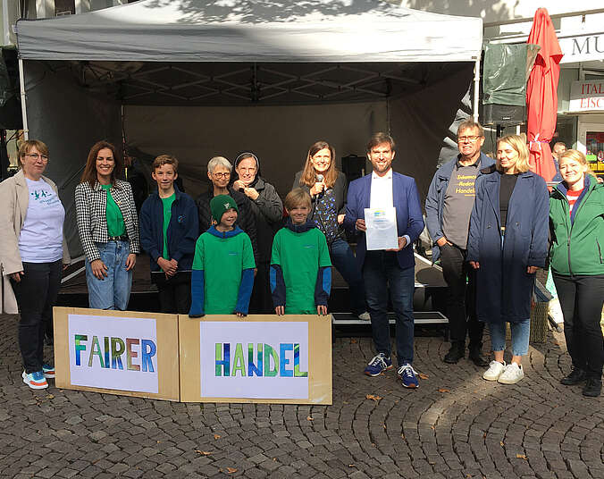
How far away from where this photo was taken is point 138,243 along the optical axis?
14.2 ft

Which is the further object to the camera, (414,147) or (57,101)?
(414,147)

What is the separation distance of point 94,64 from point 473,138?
5.51 meters

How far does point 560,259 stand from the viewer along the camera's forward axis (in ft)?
12.9

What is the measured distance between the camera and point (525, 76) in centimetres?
542

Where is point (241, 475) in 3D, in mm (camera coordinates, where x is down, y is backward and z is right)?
(1230, -2943, -314)

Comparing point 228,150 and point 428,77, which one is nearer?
point 428,77

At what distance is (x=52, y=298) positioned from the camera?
4.16 m

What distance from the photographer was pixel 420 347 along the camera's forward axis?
507 cm

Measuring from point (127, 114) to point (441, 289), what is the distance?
21.3 feet

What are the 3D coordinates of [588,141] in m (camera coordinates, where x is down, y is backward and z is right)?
(-2.00, -11.54, 5.84)

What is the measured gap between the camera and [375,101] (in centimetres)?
968

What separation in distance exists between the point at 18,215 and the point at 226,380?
181 cm

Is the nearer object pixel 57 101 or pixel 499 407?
pixel 499 407

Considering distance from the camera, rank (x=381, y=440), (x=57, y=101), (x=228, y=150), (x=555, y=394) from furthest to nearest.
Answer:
(x=228, y=150), (x=57, y=101), (x=555, y=394), (x=381, y=440)

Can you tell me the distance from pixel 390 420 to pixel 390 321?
1738 millimetres

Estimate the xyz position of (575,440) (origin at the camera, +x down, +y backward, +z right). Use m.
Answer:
(1.17, -3.31, 1.60)

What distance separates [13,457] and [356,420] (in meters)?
2.00

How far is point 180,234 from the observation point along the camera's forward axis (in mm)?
4219

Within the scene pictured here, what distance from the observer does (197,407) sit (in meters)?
3.79

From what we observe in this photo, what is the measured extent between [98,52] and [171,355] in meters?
2.87

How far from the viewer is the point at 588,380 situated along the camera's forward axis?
398 centimetres

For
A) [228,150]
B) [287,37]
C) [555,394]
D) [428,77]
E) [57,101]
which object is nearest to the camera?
[555,394]
